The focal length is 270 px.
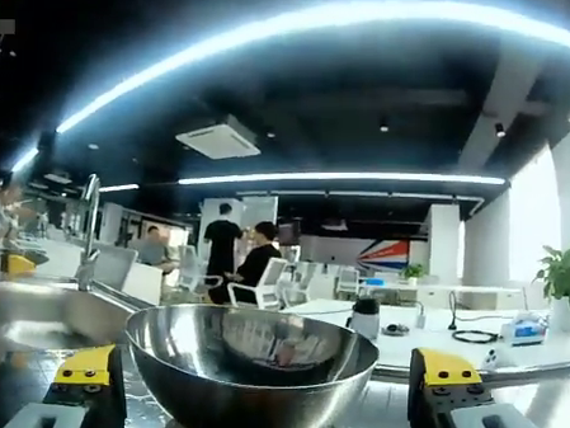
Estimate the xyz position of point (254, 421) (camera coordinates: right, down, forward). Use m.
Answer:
(-0.014, 0.107, 0.109)

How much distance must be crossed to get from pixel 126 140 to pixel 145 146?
14.51 inches

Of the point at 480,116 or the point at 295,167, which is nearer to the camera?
the point at 480,116

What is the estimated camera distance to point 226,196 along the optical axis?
5344 mm

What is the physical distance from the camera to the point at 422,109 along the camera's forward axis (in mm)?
2756

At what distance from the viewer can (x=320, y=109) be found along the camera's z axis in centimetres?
309.7

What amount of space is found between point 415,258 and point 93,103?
6303mm

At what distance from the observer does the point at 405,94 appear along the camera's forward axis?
2567mm

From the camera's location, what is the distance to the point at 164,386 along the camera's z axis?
4.53 inches

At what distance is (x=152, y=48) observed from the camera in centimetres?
210.9

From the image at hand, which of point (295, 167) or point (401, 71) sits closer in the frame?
point (401, 71)

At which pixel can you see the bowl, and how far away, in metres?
[251,374], 0.224 metres

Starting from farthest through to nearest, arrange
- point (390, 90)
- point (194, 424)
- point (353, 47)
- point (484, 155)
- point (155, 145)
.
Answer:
point (155, 145)
point (484, 155)
point (390, 90)
point (353, 47)
point (194, 424)

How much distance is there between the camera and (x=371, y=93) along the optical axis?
2668 millimetres

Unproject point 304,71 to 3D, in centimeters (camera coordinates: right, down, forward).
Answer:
(21.0, -146.5, 249.2)

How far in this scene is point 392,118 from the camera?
3048mm

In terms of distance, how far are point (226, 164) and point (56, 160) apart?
13.478ft

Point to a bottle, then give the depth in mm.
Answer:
[363,319], 579 mm

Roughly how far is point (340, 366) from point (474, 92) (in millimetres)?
3220
